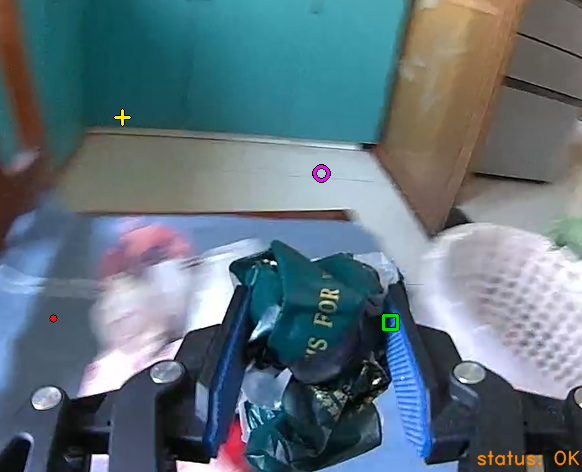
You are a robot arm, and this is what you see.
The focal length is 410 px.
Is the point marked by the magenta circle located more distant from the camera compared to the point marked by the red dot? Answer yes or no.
yes
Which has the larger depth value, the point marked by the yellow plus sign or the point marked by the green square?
The point marked by the yellow plus sign is deeper.
